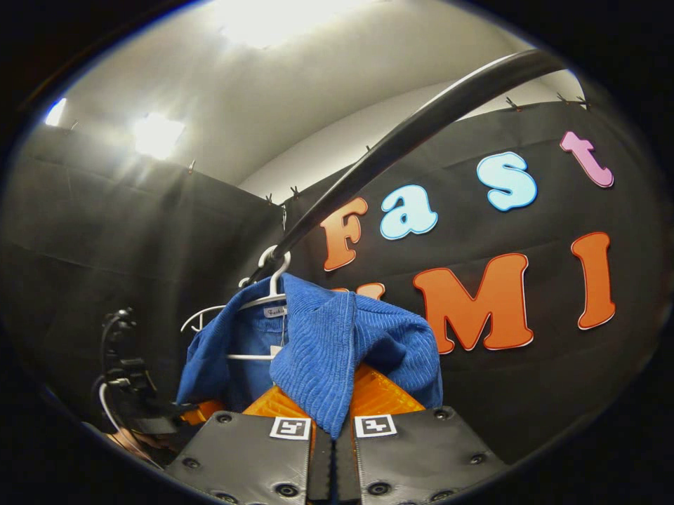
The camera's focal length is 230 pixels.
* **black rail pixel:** (x=411, y=132)
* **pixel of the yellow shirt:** Yellow shirt not visible
